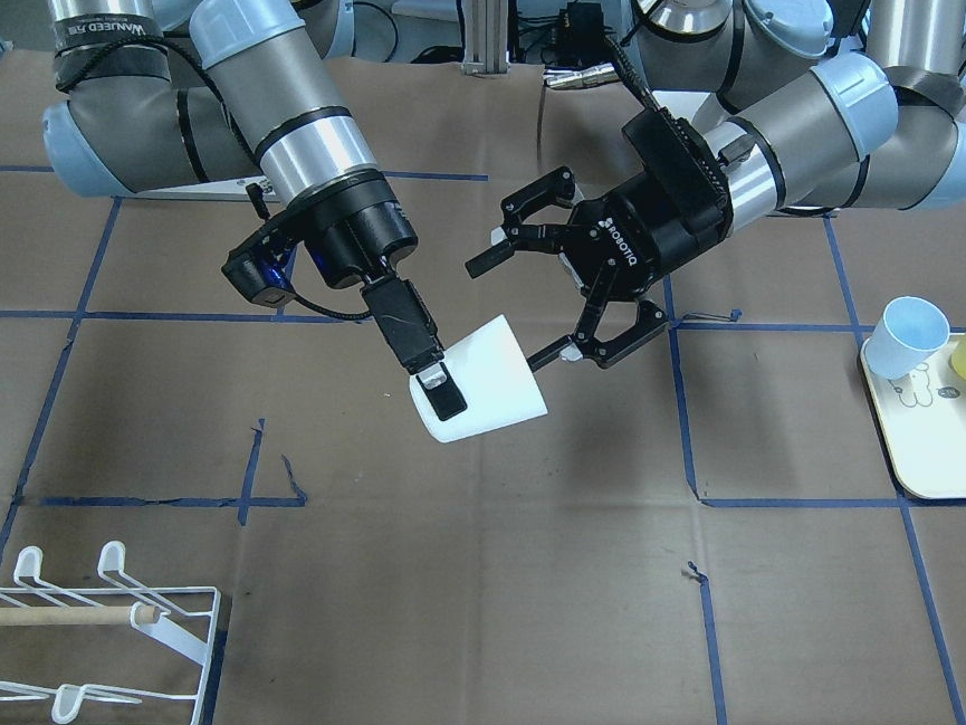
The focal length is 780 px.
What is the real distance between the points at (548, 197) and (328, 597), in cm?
47.4
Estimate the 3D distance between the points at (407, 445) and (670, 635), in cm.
35.1
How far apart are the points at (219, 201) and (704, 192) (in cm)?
78.2
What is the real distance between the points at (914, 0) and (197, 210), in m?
0.87
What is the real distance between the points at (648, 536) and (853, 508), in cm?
23.8
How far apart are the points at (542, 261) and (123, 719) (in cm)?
68.6
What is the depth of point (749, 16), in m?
0.93
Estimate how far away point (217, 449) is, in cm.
86.8
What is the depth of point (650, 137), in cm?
50.3
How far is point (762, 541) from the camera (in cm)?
84.8
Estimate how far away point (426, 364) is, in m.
0.53
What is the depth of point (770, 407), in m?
0.94
